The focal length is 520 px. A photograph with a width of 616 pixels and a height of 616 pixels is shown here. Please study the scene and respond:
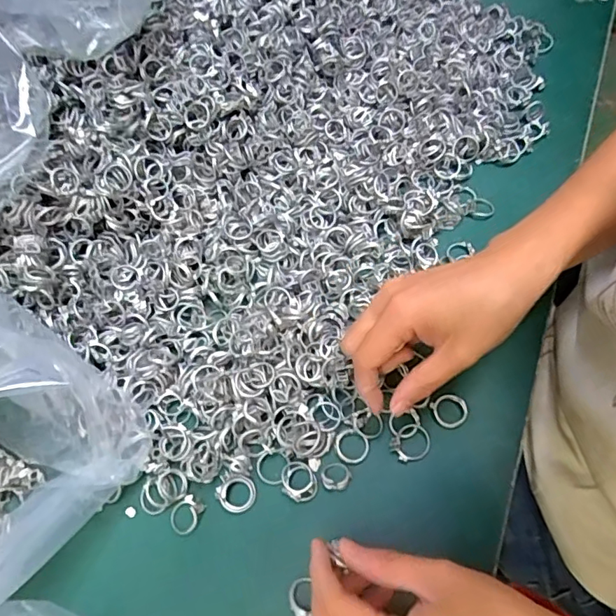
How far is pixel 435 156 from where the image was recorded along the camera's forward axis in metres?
0.440

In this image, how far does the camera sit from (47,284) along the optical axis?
364 mm

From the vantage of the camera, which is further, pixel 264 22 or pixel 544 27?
pixel 544 27

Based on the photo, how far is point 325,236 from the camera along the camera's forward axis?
411mm

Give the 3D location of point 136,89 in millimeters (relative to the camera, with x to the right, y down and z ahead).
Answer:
(-135, -172, 406)

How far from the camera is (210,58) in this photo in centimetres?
43.9

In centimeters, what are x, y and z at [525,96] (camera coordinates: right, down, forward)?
(20.3, -19.7, 48.0)

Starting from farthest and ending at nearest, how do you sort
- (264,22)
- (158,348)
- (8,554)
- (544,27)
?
(544,27), (264,22), (158,348), (8,554)

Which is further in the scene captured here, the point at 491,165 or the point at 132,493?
the point at 491,165

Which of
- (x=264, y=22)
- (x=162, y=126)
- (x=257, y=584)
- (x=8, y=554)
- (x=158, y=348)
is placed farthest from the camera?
(x=264, y=22)

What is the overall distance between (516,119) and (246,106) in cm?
24.3

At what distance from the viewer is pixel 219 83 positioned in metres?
0.442

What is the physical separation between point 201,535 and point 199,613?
42mm

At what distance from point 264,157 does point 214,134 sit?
47mm

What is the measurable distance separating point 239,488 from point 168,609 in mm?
79

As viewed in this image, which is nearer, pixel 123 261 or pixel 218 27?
pixel 123 261

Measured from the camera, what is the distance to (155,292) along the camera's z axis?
1.278ft

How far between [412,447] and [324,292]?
0.132 metres

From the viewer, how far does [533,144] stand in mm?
453

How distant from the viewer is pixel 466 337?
11.27 inches

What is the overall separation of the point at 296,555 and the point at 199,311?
7.30 inches

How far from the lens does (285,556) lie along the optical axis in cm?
32.1

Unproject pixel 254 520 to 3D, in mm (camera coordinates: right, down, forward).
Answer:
(-34, 135, 328)
